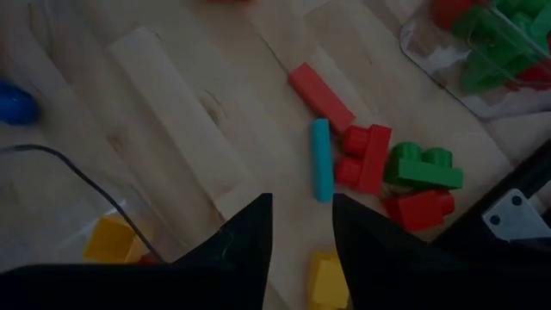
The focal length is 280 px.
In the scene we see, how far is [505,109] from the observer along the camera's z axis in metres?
0.307

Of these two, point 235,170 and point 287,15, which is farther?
point 287,15

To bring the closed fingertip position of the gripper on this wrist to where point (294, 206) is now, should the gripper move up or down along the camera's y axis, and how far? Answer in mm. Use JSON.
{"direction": "down", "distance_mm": 31}

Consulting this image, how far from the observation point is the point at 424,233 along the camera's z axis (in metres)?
0.282

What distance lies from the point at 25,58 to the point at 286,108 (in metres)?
0.259

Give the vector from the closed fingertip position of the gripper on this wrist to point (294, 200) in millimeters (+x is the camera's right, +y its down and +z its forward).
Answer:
(6, 25, 167)

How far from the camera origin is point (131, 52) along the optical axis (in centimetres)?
28.0

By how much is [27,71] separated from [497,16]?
17.97 inches

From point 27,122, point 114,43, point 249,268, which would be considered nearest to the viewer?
point 249,268

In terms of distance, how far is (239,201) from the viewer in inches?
10.69

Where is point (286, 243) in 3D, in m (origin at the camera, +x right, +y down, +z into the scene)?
(0.008, 0.084, 0.271)

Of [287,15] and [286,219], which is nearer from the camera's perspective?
[286,219]

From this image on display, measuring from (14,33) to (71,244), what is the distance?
0.700 ft

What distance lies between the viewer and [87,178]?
262 millimetres

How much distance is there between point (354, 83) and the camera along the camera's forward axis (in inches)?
11.63

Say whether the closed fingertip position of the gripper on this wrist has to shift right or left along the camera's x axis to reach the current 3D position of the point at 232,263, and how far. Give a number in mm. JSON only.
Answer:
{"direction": "left", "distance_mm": 20}

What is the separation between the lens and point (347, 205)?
92 millimetres

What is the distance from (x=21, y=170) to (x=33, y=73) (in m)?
0.094

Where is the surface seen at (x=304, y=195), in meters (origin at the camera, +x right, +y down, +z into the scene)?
(0.026, 0.038, 0.278)

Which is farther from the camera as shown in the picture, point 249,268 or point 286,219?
point 286,219

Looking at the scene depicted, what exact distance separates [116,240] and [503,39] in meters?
0.370

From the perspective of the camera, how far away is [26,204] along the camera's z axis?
255 mm

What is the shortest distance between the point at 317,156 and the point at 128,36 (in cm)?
22.4

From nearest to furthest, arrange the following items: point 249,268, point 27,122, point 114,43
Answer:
point 249,268, point 27,122, point 114,43

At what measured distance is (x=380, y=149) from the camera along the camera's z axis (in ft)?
0.844

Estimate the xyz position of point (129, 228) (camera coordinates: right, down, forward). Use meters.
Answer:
(-0.110, 0.054, 0.206)

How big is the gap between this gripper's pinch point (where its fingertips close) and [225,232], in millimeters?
44
